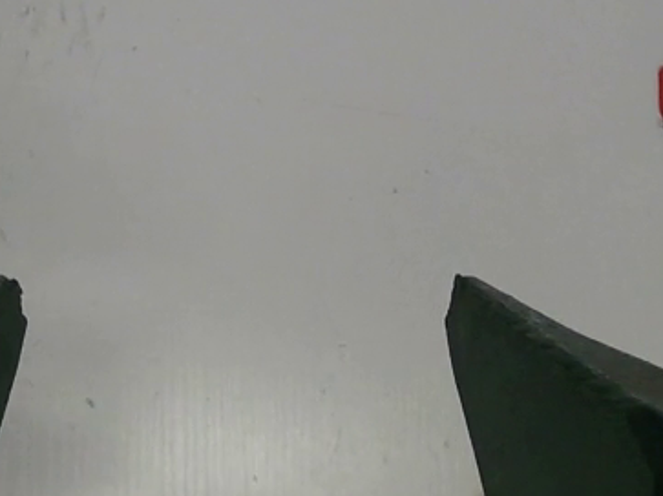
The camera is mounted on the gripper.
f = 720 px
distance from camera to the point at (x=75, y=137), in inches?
13.8

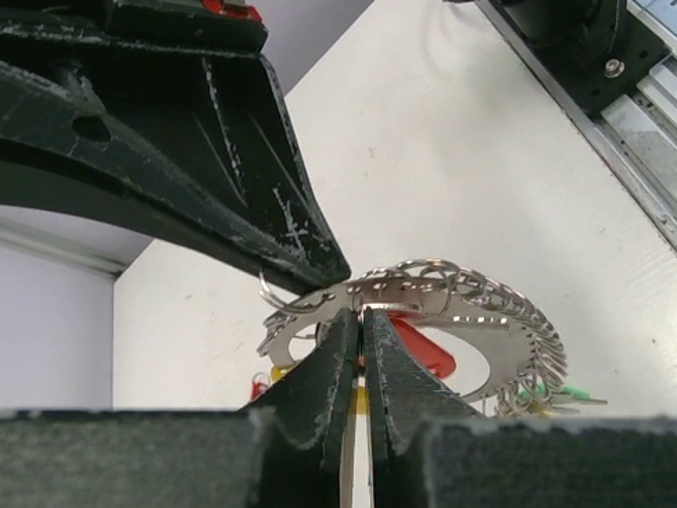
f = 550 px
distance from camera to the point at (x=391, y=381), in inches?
3.7

